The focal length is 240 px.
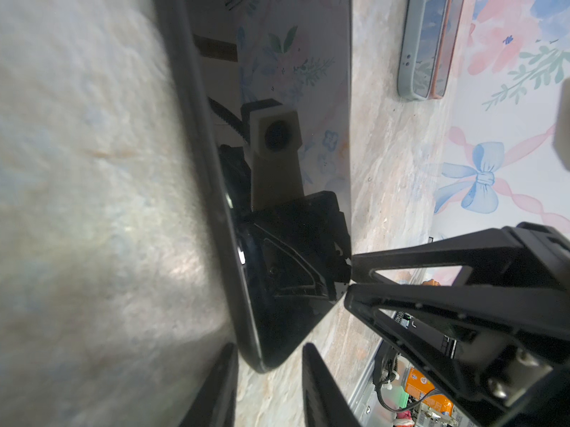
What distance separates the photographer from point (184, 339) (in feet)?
0.247

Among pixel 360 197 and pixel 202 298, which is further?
pixel 360 197

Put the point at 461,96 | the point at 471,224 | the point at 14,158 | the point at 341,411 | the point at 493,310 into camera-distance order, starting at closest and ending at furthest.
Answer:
the point at 14,158 → the point at 341,411 → the point at 493,310 → the point at 461,96 → the point at 471,224

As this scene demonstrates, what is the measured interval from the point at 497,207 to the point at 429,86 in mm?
452

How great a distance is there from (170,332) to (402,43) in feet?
0.754

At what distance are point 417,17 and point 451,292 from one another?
0.181 m

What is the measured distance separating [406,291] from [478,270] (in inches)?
1.91

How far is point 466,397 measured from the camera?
0.373 feet

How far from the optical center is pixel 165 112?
59 mm

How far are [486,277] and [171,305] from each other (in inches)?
6.03

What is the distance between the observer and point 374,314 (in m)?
0.123

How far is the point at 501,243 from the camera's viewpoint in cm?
12.6

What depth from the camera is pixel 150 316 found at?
6.5 centimetres

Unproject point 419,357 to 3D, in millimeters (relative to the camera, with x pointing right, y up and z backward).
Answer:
(66, -67, -122)

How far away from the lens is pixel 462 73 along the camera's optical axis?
0.524 metres

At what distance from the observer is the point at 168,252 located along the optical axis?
66 millimetres

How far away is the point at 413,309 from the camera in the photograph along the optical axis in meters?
0.112

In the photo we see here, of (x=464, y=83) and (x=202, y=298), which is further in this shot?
(x=464, y=83)

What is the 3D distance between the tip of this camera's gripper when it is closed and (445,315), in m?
0.079

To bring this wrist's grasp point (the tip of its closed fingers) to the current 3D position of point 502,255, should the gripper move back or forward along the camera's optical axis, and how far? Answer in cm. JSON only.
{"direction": "forward", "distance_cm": 3.3}

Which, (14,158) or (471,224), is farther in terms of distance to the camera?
(471,224)

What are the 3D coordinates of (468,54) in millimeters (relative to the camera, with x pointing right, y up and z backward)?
(365, 298, -512)

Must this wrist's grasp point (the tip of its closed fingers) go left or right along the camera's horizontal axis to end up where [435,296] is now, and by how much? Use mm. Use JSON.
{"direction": "right", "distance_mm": 73}

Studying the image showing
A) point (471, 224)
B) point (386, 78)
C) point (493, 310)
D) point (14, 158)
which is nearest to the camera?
point (14, 158)

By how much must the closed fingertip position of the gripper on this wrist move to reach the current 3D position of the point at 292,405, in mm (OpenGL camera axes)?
(12, -63, -59)

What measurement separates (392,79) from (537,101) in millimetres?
486

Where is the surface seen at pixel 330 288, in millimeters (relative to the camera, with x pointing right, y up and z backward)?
(23, -37, -126)
